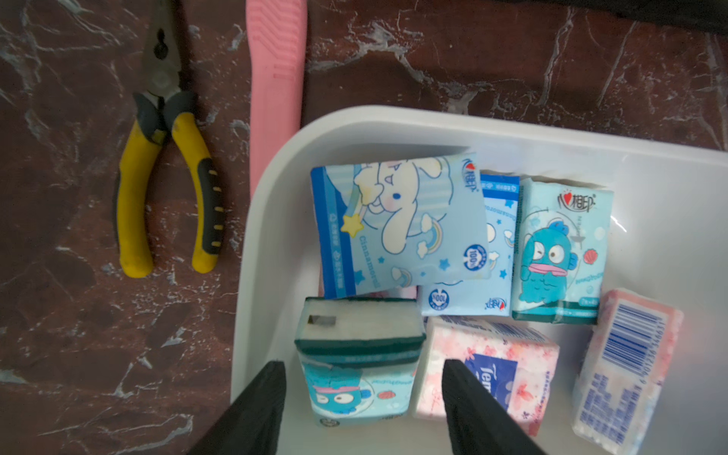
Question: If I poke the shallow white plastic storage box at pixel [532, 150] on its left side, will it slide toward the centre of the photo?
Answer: No.

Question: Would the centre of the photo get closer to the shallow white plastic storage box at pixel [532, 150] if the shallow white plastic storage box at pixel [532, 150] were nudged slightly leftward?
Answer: Yes.

